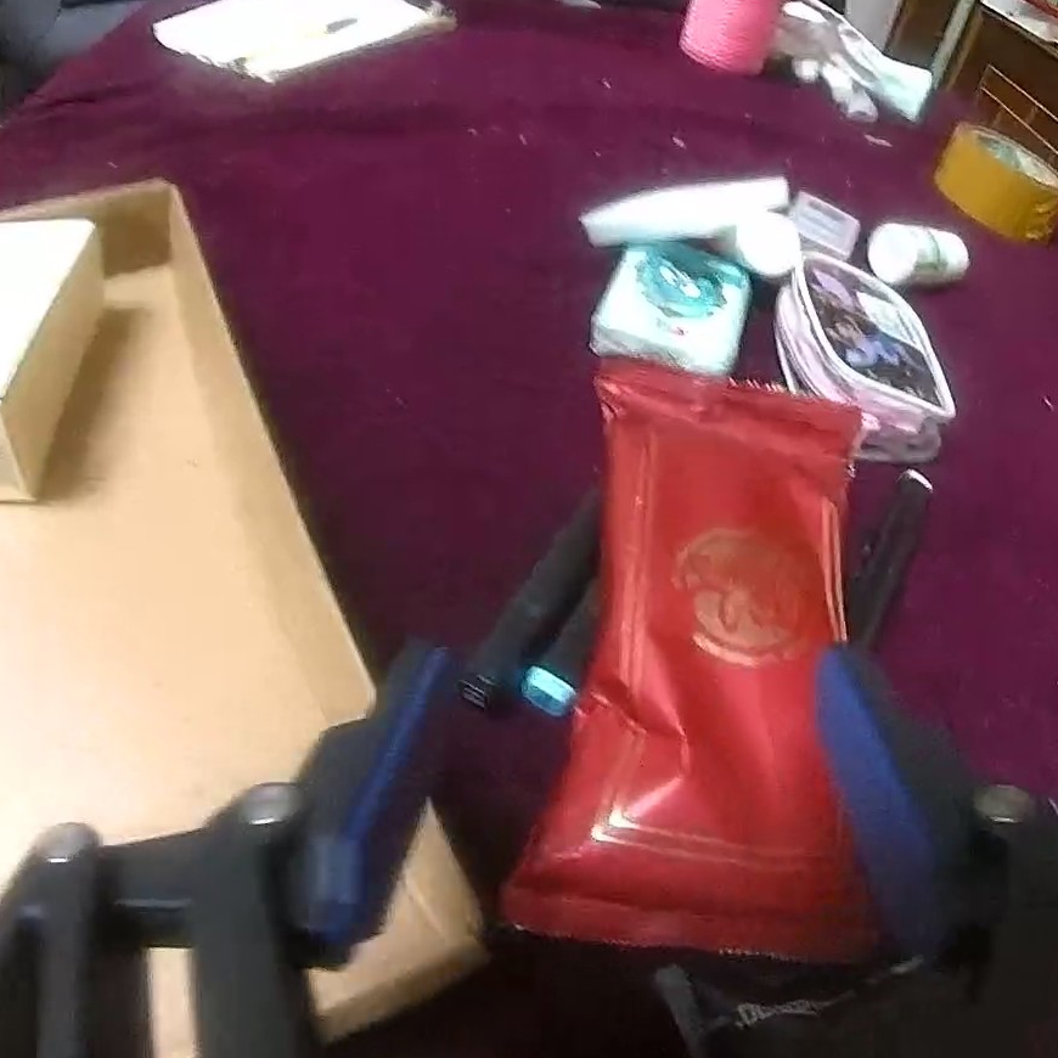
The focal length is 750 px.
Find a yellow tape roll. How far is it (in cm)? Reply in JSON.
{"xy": [1002, 181], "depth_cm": 49.4}
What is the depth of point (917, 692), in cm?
22.7
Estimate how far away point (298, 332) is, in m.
0.267
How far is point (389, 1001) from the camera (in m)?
0.109
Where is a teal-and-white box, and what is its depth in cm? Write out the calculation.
Location: (668, 309)
Endpoints: (605, 292), (747, 318)
Span in the image = √((747 - 605)² + (318 - 292)²) = 144 px
Real span ≈ 6.3 cm
Distance from the camera = focal length × real span / span in the image = 750 × 6.3 / 144 = 32.8 cm
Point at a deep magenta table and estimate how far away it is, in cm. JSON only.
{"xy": [349, 248], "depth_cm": 30.9}
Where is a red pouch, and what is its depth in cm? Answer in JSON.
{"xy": [720, 601], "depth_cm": 17.6}
